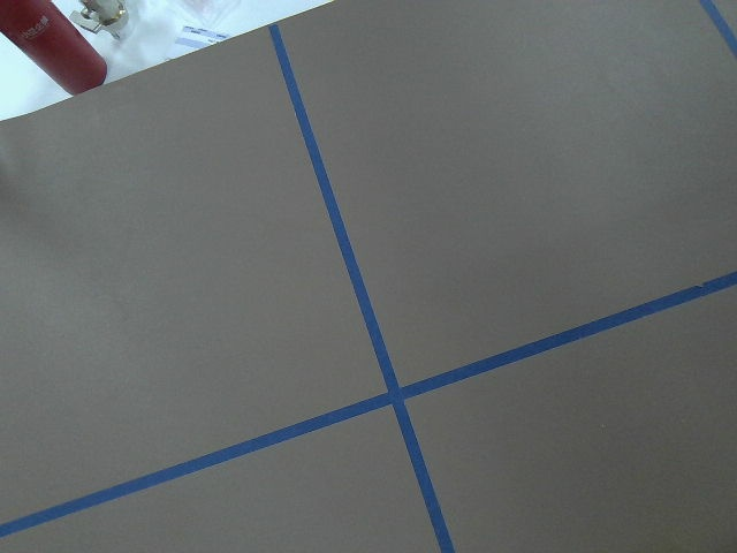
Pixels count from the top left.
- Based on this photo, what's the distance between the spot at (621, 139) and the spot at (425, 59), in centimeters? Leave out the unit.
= 19.9
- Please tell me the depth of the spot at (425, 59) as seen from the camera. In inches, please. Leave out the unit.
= 20.7
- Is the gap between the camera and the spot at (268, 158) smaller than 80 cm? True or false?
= true
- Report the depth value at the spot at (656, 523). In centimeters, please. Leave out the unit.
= 40.4
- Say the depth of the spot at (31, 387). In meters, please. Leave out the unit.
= 0.489
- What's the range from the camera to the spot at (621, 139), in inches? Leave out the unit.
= 19.0
